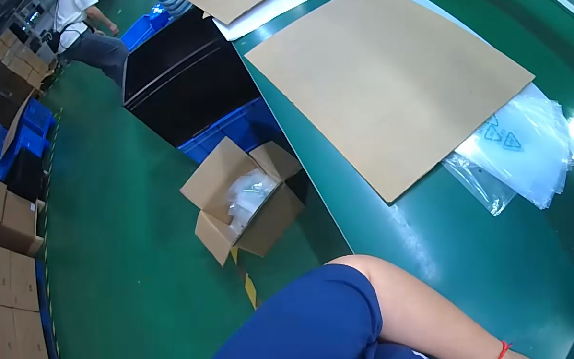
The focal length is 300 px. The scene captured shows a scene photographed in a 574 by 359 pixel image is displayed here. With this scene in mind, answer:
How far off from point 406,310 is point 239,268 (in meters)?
1.06

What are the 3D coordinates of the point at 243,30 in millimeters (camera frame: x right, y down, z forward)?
(-123, -391, 699)

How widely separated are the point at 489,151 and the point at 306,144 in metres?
0.30

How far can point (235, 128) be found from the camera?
4.164ft

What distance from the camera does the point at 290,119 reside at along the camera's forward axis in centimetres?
52.0

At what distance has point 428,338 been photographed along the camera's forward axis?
253 mm

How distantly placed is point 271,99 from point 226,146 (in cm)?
57.0

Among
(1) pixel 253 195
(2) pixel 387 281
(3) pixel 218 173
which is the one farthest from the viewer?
(1) pixel 253 195

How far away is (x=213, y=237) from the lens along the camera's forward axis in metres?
1.05

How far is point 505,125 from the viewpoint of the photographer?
371mm

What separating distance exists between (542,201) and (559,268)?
105 mm

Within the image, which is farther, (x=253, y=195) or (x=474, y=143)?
(x=253, y=195)

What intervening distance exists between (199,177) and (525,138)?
1.01m

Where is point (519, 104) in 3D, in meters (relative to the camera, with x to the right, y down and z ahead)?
(0.385, -0.141, 0.373)

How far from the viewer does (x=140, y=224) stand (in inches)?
58.05

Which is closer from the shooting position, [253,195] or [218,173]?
[218,173]

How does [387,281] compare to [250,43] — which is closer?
[387,281]

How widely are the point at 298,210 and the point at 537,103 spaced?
926mm

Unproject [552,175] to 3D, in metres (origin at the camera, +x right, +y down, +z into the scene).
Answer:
(0.402, -0.019, 0.315)

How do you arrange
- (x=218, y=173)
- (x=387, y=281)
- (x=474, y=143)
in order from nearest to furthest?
(x=387, y=281) → (x=474, y=143) → (x=218, y=173)

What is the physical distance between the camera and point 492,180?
1.173 ft

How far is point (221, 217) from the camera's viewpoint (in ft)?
3.96

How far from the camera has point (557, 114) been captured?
341 millimetres
